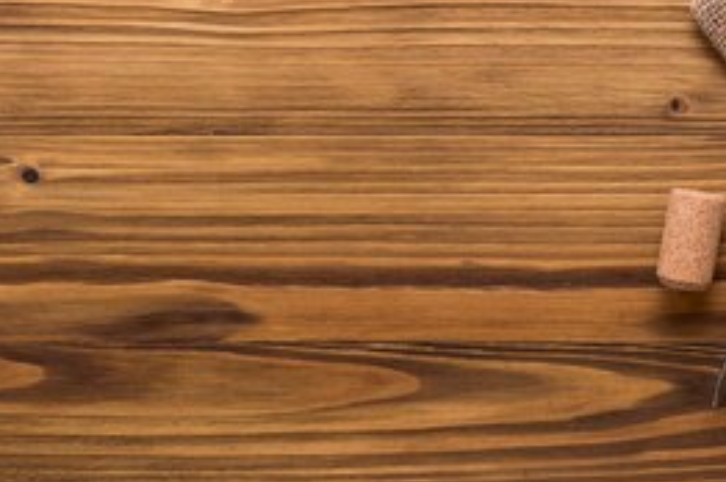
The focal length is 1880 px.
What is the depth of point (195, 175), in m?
0.864
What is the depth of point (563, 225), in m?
0.860
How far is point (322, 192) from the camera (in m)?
0.863
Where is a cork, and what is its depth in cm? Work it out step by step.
Position in the image: (691, 239)
Edge pixels: (683, 289), (699, 192)
Apparent size = √((699 − 683)² + (289 − 192)²) = 98 px
Actual size ≈ 4.4 cm
Depth = focal length × actual size ÷ apparent size = 1880 × 4.4 ÷ 98 = 84.4 cm
